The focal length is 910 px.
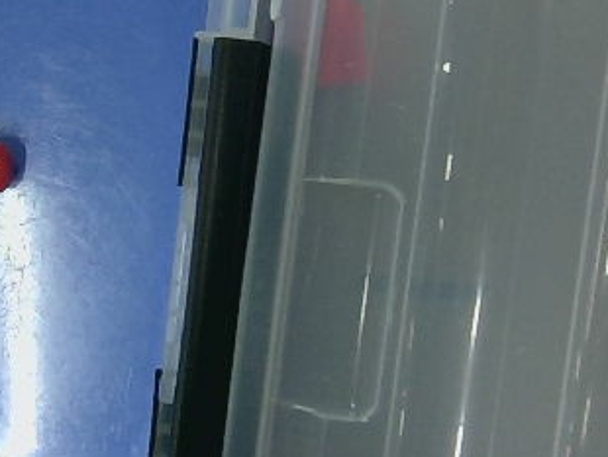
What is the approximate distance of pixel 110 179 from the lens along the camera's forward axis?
483 millimetres

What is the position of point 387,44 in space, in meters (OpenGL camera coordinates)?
(0.031, 0.068, -0.333)

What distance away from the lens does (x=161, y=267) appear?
1.609 ft

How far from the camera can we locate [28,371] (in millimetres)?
491

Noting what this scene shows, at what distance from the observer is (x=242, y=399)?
32.8cm

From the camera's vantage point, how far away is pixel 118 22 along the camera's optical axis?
1.550ft

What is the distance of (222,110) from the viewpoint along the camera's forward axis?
1.023 ft

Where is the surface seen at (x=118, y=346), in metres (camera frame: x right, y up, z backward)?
(-0.101, -0.064, -0.494)

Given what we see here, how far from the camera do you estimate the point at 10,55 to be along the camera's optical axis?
1.541 feet

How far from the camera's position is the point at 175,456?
0.323 metres

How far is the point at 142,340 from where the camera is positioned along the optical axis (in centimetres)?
49.4

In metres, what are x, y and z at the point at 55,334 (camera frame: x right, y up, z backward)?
(-0.134, -0.057, -0.490)

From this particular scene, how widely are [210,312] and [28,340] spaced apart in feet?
0.683
